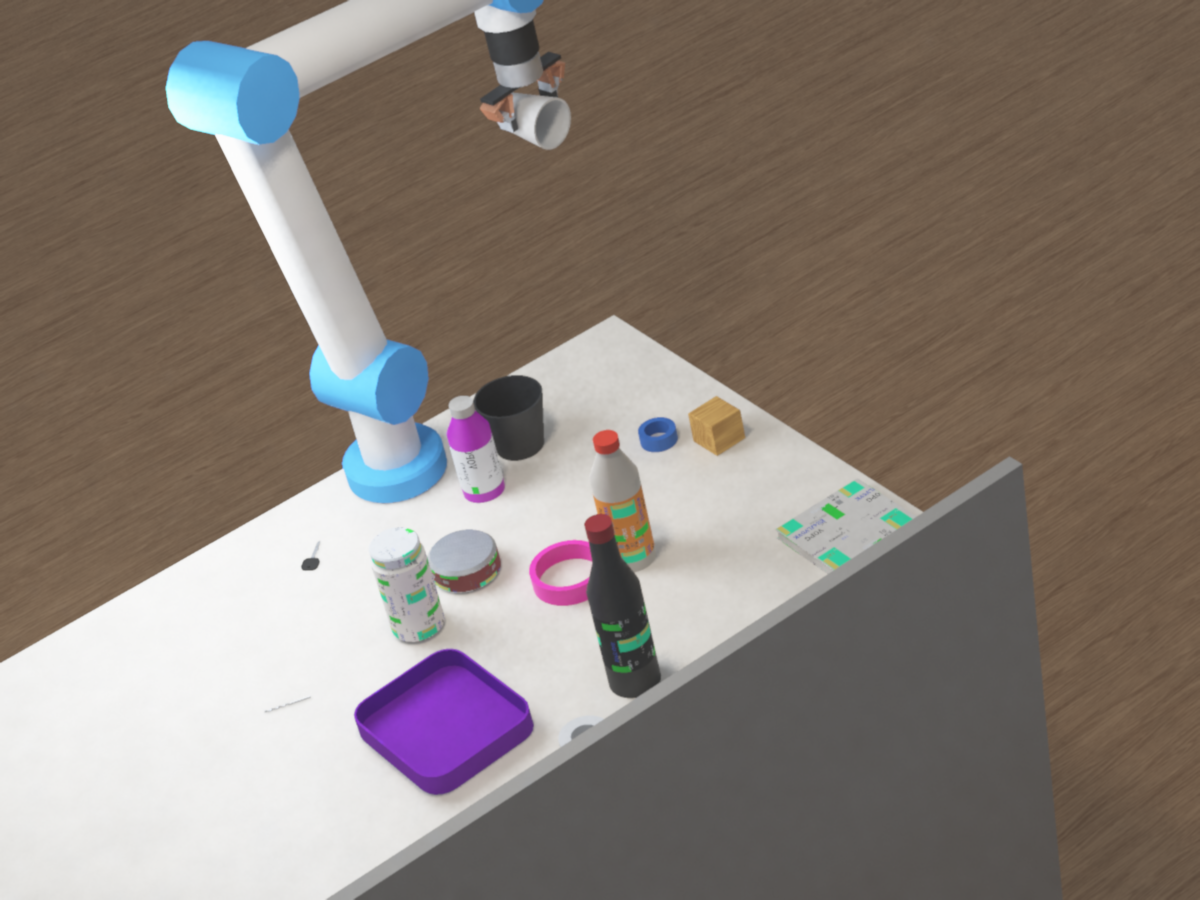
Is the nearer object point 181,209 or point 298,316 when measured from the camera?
point 298,316

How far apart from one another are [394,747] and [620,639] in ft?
0.938

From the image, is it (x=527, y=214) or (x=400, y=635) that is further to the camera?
(x=527, y=214)

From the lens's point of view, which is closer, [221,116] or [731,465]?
[221,116]

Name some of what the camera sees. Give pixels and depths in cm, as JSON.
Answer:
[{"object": "cube", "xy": [716, 425], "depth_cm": 292.4}, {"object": "key", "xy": [312, 560], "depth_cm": 292.6}]

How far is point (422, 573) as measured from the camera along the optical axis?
8.930 feet

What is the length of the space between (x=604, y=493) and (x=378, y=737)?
0.380 metres

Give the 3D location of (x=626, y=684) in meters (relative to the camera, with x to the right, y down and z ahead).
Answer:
(0.029, 0.259, 2.621)

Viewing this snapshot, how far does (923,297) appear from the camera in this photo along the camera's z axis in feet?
14.682

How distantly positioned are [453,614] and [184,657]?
0.328 m

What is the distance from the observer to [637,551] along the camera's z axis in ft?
9.138

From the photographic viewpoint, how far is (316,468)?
14.422 feet

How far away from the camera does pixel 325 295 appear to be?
2.804m

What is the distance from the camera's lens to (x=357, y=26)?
2.734 meters

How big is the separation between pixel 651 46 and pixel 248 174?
289.4 centimetres

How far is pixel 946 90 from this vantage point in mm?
5060

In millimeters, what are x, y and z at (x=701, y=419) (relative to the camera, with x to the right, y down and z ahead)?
(126, -38, 2936)

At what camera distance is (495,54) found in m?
3.005
